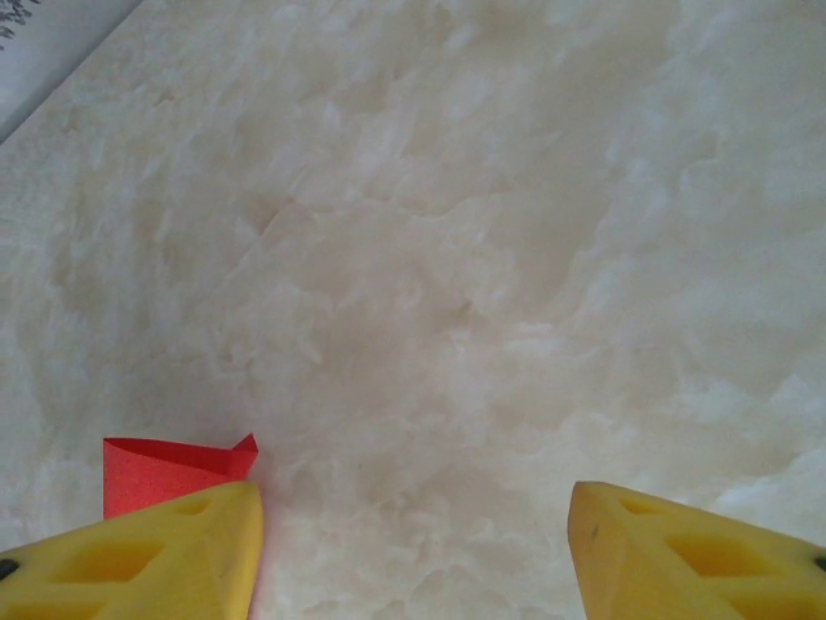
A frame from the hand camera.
quick check: the plane left or right of the tool tip
A. right B. left
-> B.
Does the TCP fall short of the plane after 6 centimetres along its heading?
A. No B. Yes
-> B.
